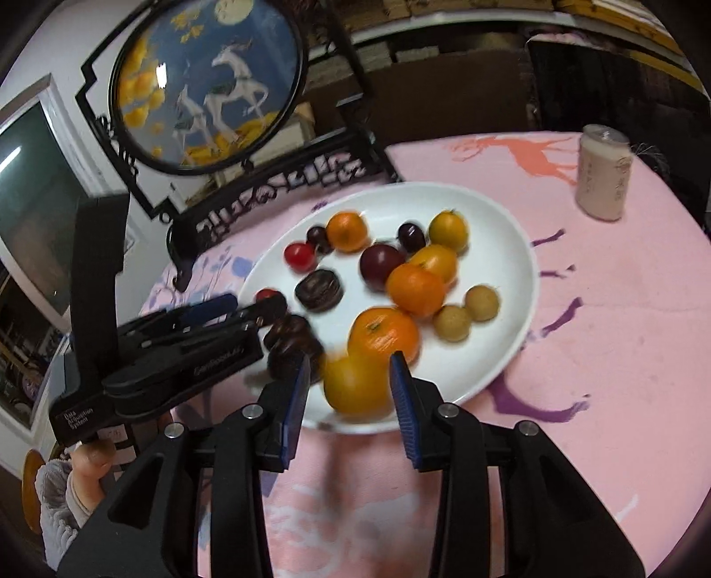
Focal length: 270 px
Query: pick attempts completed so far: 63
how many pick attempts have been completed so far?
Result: 63 pick attempts have been completed so far.
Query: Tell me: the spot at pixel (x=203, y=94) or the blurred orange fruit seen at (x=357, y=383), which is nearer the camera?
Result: the blurred orange fruit seen at (x=357, y=383)
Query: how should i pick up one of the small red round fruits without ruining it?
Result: close the jaws slowly around its sides and squeeze only lightly so it doesn't get crushed.
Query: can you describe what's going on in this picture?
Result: a hand-held gripper is reaching over a white dish of mixed fruit on a table with a pink patterned cover. behind the dish there's a dark ornate stand holding a round picture of pale deer-like animals. a small jar with a pale body sits off to the right.
